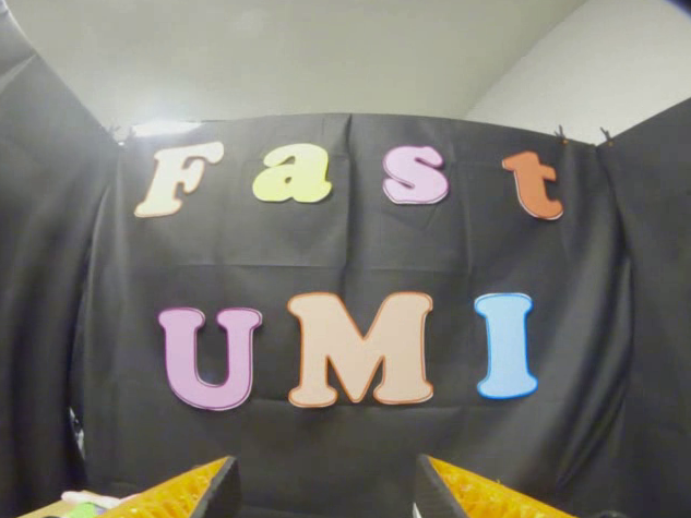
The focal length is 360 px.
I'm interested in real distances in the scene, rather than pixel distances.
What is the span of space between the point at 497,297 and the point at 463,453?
47.3cm

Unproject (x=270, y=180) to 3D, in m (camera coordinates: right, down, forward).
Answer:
(-0.233, -0.292, 1.097)

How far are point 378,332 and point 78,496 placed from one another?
33.37 inches

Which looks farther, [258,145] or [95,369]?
[258,145]

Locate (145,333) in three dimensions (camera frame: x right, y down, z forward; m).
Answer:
(-0.582, 0.224, 0.906)

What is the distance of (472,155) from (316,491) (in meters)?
1.233

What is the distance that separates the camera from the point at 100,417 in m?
0.772

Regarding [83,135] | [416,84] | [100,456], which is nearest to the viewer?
[100,456]

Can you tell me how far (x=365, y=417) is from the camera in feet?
2.592

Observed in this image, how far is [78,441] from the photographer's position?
72.2 centimetres

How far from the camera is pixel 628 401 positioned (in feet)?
2.314

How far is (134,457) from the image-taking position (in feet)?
2.439

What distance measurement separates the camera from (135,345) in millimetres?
887

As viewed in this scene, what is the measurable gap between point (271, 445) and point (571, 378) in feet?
2.662

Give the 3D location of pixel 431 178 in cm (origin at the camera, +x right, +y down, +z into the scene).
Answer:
(26.0, -29.1, 105.8)

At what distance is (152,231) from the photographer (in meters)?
1.056

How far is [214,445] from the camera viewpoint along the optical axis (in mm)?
770

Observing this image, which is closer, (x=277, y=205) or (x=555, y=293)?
(x=555, y=293)

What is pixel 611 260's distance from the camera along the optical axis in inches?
34.10

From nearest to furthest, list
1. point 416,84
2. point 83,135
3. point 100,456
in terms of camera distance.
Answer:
point 100,456, point 83,135, point 416,84

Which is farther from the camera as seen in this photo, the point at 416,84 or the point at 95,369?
the point at 416,84

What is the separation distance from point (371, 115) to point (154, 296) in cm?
100.0

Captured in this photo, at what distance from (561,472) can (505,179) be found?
100.9 cm
